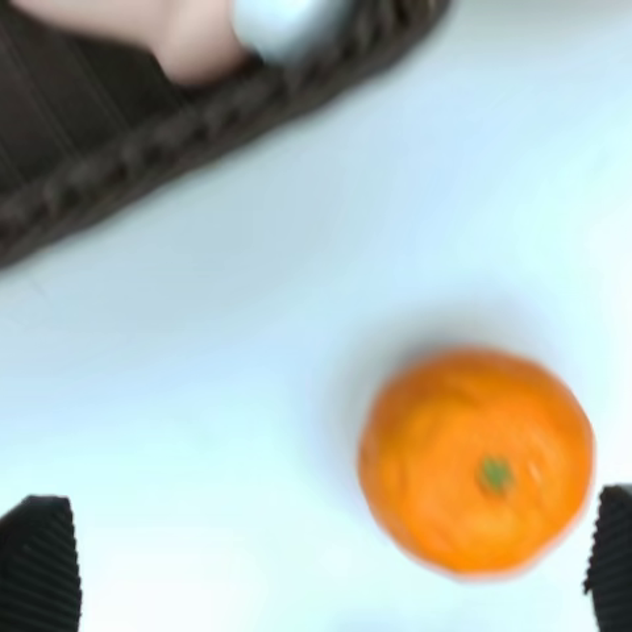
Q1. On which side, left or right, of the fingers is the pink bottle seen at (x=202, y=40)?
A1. Left

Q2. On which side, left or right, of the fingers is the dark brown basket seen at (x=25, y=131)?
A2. Left

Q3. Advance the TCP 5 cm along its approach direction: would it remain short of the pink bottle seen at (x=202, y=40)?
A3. Yep

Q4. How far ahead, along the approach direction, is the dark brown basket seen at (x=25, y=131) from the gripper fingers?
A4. 0.176 m

